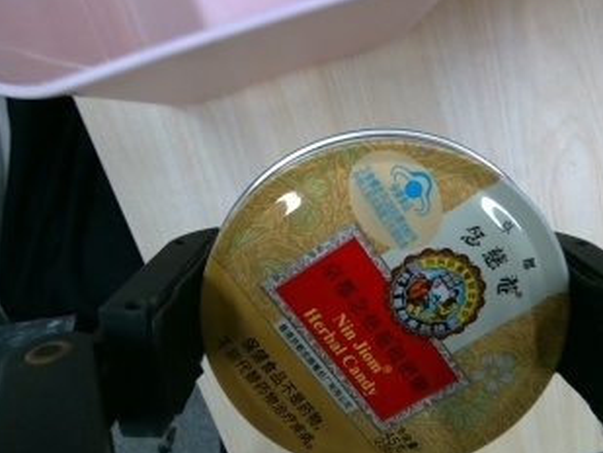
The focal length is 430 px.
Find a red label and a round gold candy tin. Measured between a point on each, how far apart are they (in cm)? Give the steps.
Red label: at (395, 368), depth ≈ 7.1 cm
Round gold candy tin: at (385, 299), depth ≈ 6.8 cm
Offset across the image ≈ 1.2 cm
Depth offset = 7.1 - 6.8 = 0.3 cm
Distance = sqrt(offset across the image^2 + depth offset^2) = sqrt(1.2^2 + 0.3^2) = 1.2 cm
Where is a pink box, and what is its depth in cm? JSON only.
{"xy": [96, 47], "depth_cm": 21.8}
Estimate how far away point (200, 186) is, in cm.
23.6
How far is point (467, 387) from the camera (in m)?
0.07
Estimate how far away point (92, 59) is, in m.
0.22
